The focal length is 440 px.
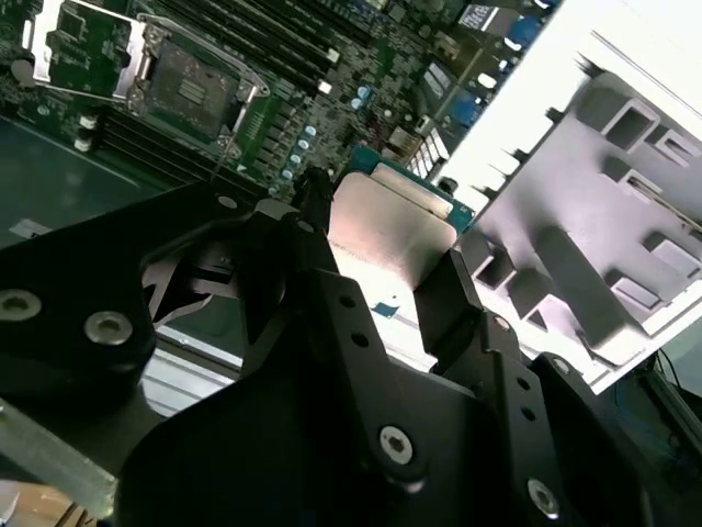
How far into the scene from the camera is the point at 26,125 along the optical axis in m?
0.345

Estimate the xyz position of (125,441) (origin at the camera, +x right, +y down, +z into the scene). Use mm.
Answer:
(-31, 25, 60)

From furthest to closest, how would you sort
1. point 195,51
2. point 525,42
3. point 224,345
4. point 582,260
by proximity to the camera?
point 582,260, point 195,51, point 224,345, point 525,42

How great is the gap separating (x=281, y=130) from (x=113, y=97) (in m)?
0.127

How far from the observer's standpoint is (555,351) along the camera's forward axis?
1.564ft

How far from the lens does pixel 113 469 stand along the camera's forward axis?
5.6 centimetres

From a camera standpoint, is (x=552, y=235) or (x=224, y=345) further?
(x=552, y=235)

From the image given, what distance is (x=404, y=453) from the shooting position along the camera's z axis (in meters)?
0.063

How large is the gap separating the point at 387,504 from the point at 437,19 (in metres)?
0.316

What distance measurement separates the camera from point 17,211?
277 millimetres

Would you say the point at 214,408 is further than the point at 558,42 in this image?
No

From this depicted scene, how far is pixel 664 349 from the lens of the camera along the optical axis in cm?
135.8

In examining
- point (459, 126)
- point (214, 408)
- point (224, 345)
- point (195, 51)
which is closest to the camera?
point (214, 408)

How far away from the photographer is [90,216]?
308 mm

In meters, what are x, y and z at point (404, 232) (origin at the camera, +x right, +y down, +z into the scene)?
(0.018, -0.009, 0.148)

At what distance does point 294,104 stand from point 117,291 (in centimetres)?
28.9

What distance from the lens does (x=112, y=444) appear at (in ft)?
0.194

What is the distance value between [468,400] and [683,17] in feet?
1.187

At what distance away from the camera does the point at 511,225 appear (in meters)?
0.392

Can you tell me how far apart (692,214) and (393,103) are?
0.932 feet

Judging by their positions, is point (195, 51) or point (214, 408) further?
point (195, 51)

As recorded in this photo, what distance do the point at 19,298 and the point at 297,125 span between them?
0.982ft

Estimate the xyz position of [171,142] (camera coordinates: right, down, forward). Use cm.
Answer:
(-14.4, -9.5, 34.9)
